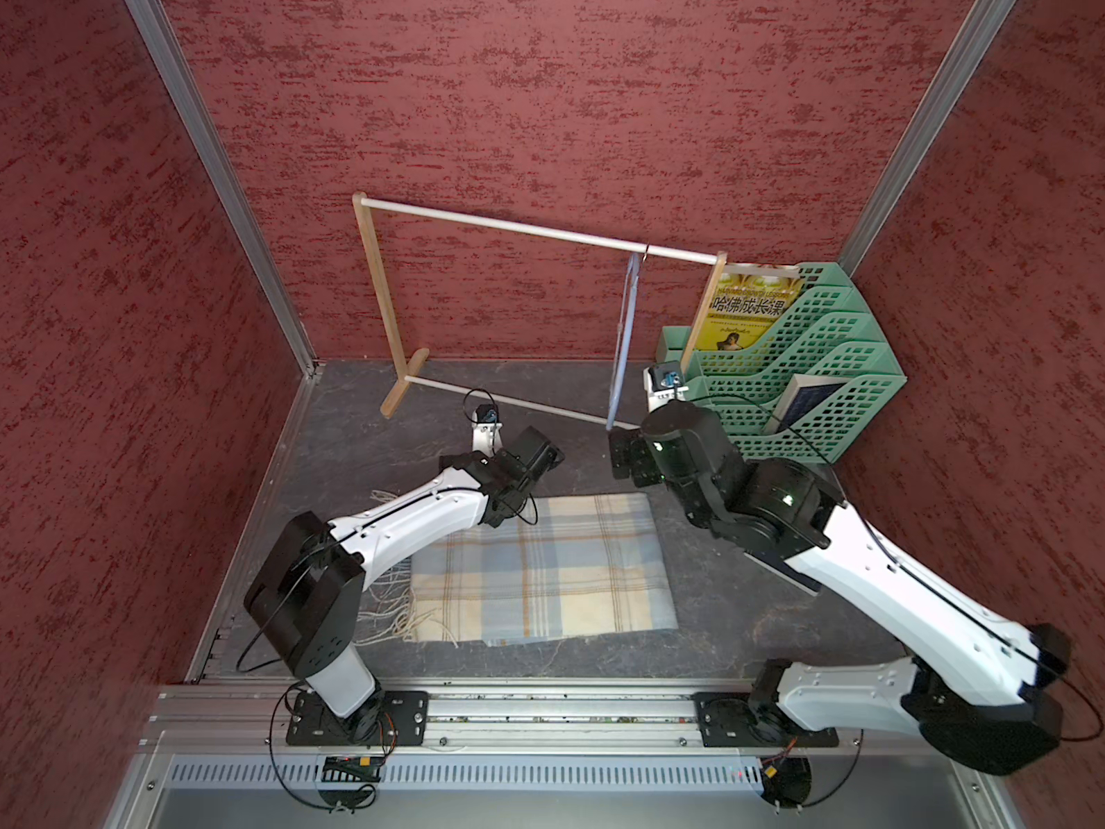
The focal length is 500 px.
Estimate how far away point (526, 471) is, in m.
0.667
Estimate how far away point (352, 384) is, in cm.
118.8
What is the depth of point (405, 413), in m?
1.136
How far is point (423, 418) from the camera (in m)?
1.127
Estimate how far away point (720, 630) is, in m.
0.849
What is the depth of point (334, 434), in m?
1.100
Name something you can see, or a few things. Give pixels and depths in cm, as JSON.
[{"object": "yellow book in organizer", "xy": [731, 323], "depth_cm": 111.3}]
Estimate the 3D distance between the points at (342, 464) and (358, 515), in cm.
58.7
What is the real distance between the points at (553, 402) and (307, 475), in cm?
55.2
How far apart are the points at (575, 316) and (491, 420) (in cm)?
48.9
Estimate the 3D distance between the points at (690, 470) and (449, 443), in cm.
69.4
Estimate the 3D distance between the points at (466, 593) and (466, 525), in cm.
31.3
